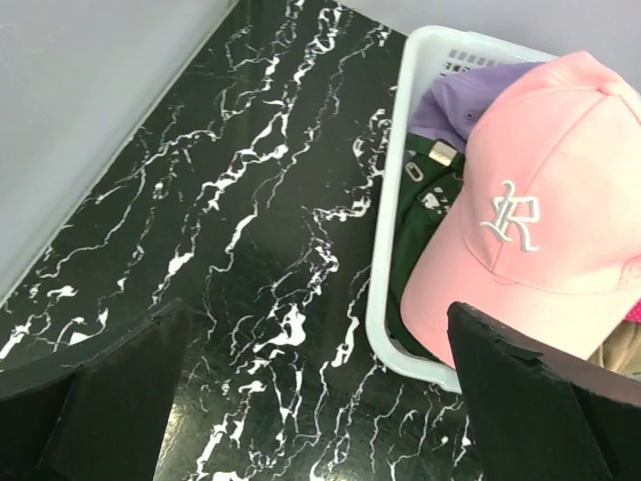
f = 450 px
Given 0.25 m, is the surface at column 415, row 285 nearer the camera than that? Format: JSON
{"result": false}

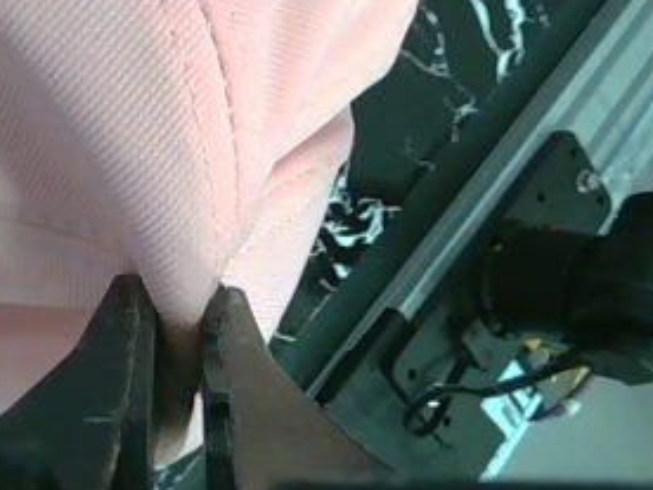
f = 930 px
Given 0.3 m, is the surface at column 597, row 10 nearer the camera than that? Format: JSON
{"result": false}

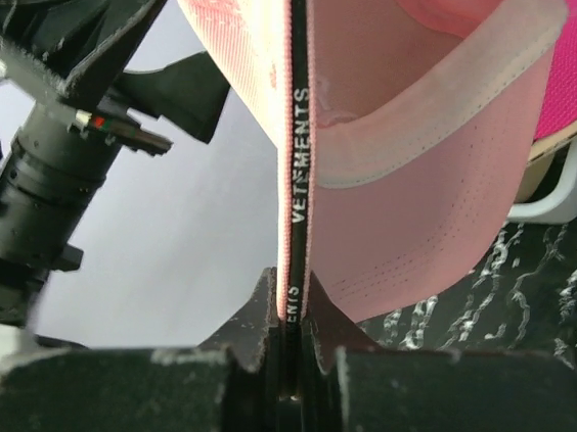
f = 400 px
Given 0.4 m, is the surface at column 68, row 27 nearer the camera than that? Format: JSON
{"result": true}

